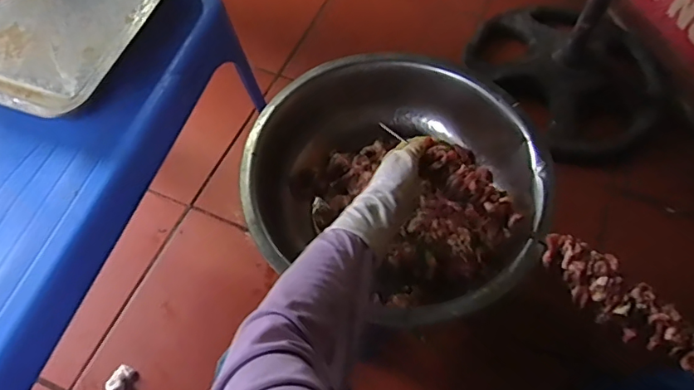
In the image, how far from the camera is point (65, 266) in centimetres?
51.3

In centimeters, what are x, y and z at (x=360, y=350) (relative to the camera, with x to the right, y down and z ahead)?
(2.5, 28.9, 94.4)

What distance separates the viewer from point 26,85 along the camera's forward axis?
0.594 m

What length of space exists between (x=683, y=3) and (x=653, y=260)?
590mm

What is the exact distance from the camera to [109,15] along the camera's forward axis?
655 mm

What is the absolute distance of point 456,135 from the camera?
0.817 meters

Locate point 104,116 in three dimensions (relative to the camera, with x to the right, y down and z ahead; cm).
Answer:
(-27.3, -8.8, 57.0)

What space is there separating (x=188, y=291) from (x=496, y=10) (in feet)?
4.384

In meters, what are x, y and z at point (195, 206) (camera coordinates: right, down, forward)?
(-0.325, 0.024, 1.091)

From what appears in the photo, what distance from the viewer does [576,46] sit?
3.830ft

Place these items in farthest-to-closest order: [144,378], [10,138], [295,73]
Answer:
[295,73] > [144,378] > [10,138]

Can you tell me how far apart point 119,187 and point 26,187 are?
0.292 ft

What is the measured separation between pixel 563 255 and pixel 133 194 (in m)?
0.511

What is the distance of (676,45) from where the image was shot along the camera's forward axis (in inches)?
47.19

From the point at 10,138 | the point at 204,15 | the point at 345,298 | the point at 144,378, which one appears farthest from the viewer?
the point at 144,378

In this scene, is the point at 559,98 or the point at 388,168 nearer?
the point at 388,168

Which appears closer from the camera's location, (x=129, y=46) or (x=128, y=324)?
(x=129, y=46)

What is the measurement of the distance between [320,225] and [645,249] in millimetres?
860

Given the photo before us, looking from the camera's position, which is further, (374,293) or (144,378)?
(144,378)

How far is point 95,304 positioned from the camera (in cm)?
96.0

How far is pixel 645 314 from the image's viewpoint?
587mm

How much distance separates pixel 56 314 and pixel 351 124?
1.753 feet

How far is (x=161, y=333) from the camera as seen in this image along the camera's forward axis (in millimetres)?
951
